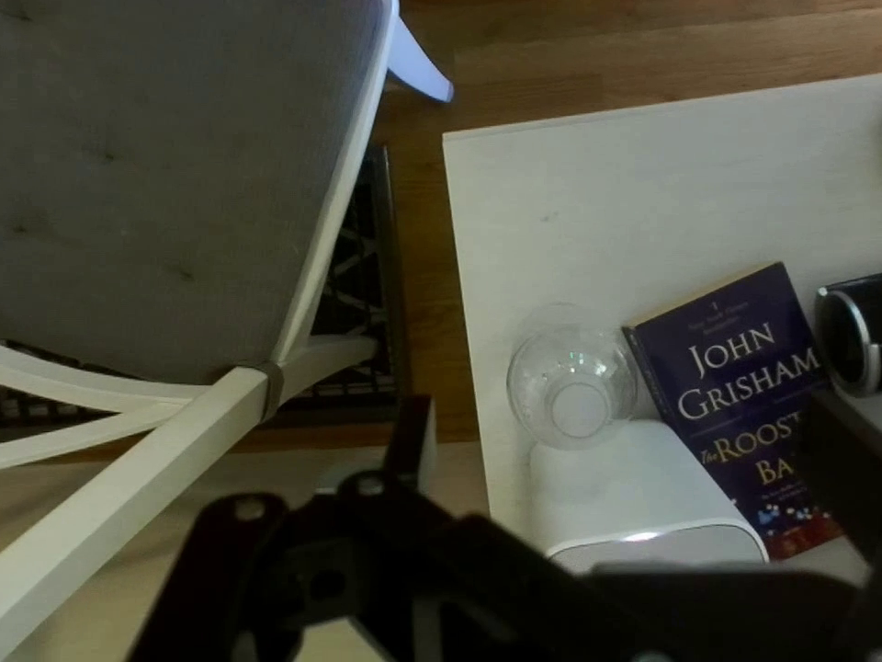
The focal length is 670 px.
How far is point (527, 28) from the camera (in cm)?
105.9
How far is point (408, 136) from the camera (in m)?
1.101
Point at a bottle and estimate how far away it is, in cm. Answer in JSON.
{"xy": [575, 391], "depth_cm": 28.4}
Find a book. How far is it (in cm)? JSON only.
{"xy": [730, 394], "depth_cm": 44.3}
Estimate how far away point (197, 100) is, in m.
0.613
